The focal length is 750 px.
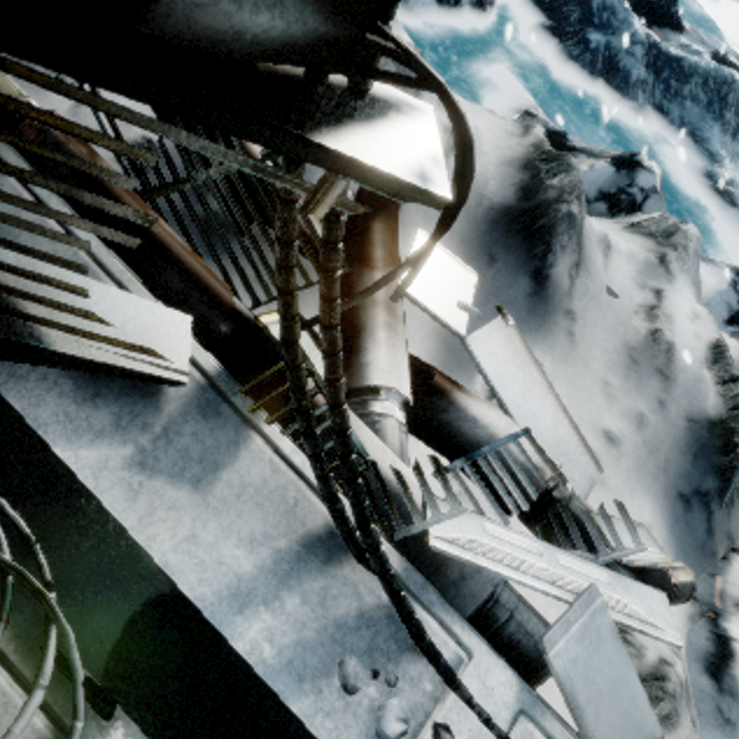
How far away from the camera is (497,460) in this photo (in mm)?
2669

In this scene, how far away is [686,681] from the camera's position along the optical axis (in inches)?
115

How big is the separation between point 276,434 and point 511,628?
90 cm

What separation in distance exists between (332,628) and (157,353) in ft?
2.74

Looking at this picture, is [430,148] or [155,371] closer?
[430,148]

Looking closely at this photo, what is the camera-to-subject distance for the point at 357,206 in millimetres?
1587

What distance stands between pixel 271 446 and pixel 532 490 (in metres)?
1.01

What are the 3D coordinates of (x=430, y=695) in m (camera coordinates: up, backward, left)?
(-0.85, -1.91, -0.15)

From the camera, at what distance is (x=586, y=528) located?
2745 millimetres

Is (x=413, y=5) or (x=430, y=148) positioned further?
(x=413, y=5)

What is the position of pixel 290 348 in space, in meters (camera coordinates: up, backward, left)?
(0.04, -1.79, 0.20)

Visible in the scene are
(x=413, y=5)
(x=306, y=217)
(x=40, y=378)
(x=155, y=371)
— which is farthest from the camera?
(x=413, y=5)

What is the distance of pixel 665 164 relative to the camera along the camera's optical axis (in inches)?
364

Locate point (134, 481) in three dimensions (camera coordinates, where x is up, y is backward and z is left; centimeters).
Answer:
(-28, -177, 59)

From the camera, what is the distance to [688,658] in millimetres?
3182

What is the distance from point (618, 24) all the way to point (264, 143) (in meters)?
9.32

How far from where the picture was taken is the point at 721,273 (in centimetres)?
737

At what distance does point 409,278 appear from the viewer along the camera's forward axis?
74.1 inches

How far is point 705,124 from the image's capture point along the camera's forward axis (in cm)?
987

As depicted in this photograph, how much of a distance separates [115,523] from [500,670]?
3.76 ft

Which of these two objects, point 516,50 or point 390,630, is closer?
point 390,630

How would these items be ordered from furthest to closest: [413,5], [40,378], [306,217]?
[413,5], [306,217], [40,378]

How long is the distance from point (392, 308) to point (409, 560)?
0.98 meters
